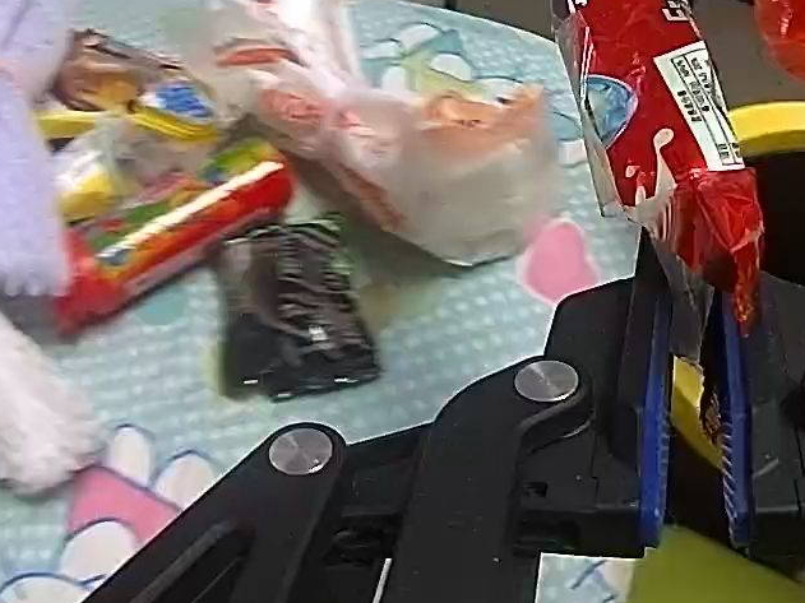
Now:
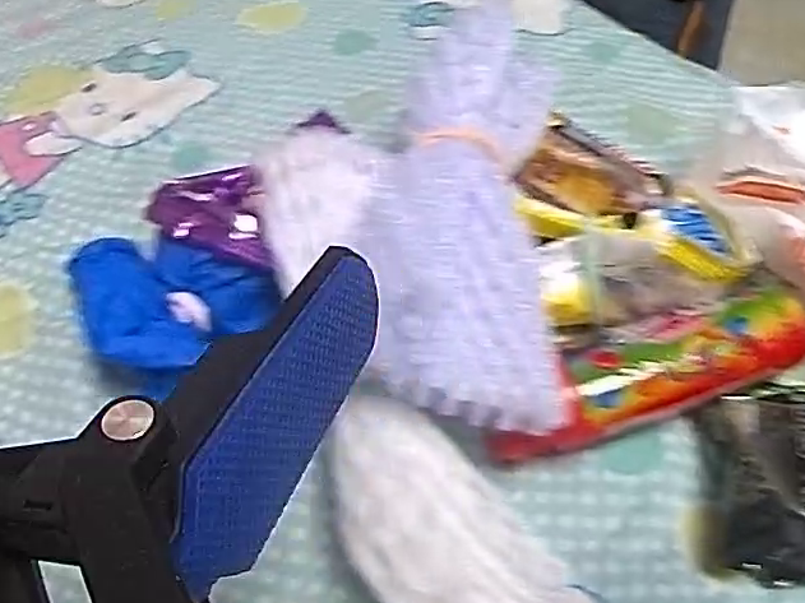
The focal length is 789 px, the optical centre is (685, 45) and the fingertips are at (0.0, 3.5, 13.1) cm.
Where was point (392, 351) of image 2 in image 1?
out of view
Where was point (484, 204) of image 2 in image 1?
[2, 116]
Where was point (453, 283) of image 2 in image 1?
out of view
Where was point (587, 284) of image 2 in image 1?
[107, 169]
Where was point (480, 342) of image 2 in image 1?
out of view
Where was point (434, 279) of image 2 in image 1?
out of view
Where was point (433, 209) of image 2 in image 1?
out of view
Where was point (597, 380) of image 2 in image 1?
[111, 244]
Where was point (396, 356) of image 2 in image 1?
out of view
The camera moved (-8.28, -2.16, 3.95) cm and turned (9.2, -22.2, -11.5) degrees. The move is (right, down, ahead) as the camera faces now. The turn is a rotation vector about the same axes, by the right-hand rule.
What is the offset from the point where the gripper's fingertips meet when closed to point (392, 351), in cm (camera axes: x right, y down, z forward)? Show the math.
Match in image 1: out of view, so can't triangulate
Depth by eye ≈ 15.2 cm
Right of the camera ≈ -6.3 cm
Down from the camera ≈ 6.6 cm
Offset = (right, down, depth) − fingertips = (-6.3, 6.6, 15.2) − (0.0, 3.5, 13.1) = (-6.3, 3.1, 2.1) cm
Between the fingers? no
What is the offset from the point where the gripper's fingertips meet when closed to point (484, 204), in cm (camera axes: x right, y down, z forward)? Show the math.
Match in image 1: (2, 116)
Lens distortion: too large to triangulate
Depth by eye ≈ 19.7 cm
Right of the camera ≈ -5.2 cm
Down from the camera ≈ 4.1 cm
Offset = (right, down, depth) − fingertips = (-5.2, 4.1, 19.7) − (0.0, 3.5, 13.1) = (-5.2, 0.6, 6.6) cm
Between the fingers? no
